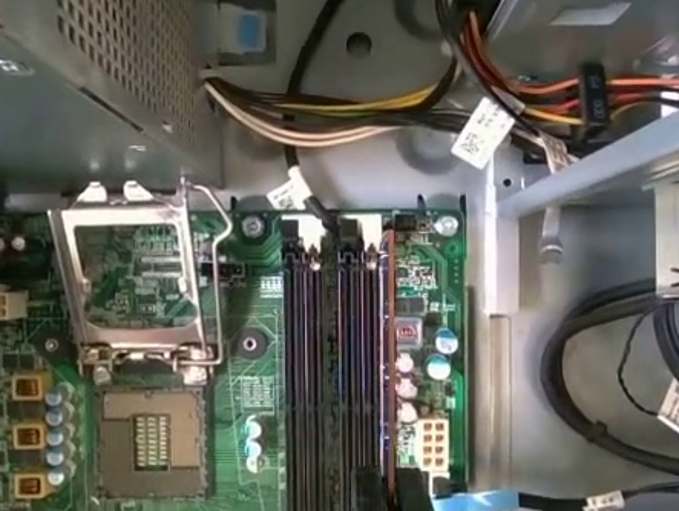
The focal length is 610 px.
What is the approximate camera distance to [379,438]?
0.22m

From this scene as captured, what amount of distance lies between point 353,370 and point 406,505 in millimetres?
91

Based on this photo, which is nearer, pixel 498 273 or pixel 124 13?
pixel 124 13

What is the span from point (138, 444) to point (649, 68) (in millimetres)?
229

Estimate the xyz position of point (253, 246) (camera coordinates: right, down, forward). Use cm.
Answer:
(-3.2, -0.3, 22.8)

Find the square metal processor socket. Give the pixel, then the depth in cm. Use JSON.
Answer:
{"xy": [147, 445], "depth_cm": 22.4}

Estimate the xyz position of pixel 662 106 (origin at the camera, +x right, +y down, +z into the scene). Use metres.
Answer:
(0.116, -0.053, 0.218)

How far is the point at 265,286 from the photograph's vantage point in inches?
8.93

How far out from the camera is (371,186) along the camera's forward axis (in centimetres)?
23.8

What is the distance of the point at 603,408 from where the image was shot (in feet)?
0.78

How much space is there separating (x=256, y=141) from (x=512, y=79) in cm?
9.7

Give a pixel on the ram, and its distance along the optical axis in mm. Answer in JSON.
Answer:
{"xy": [385, 369], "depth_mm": 216}

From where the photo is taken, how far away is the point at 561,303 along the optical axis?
0.24 metres

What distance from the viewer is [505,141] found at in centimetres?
22.3

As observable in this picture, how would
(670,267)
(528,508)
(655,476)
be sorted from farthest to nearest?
(655,476) > (528,508) > (670,267)

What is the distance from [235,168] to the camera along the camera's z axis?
23.9cm

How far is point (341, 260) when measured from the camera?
0.22 m

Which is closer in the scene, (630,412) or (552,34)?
(552,34)

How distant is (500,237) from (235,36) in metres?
0.13
